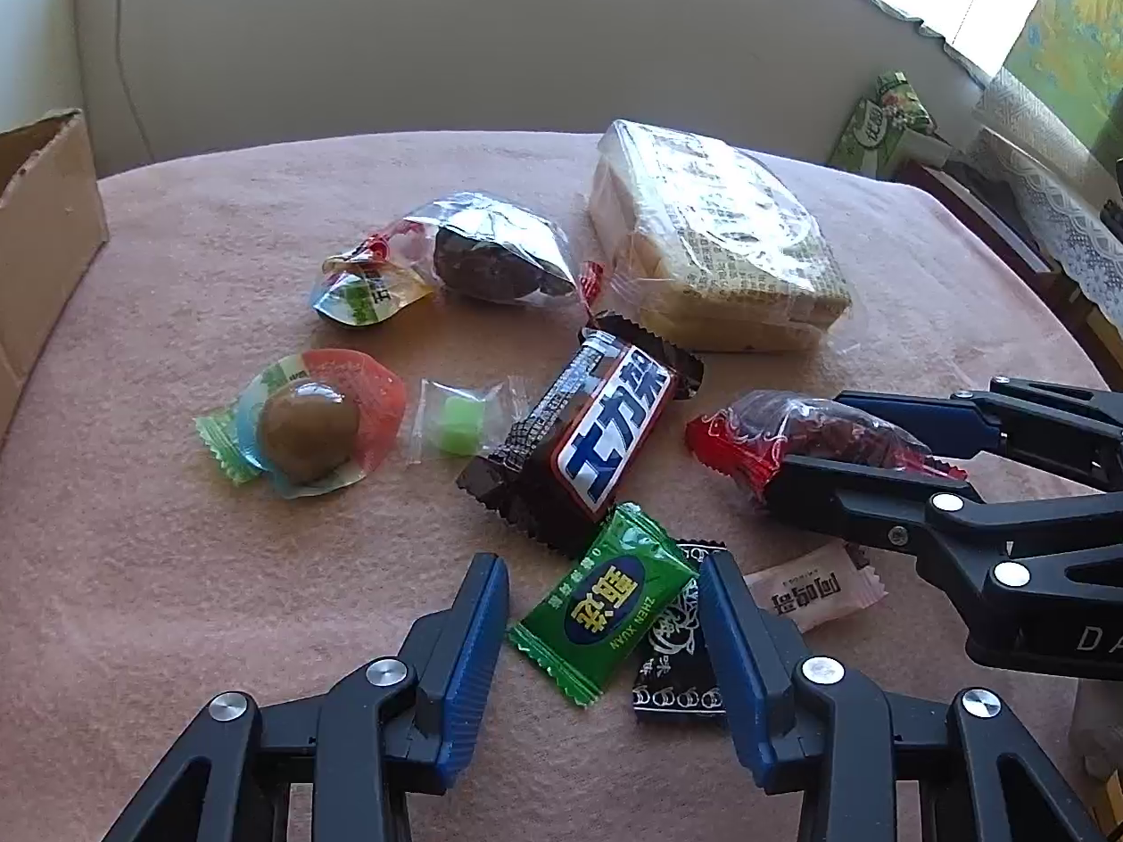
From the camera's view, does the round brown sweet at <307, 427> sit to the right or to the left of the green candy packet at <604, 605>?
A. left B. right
A
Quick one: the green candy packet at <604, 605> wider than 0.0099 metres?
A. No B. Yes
B
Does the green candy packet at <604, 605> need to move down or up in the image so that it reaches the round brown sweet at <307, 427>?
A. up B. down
A
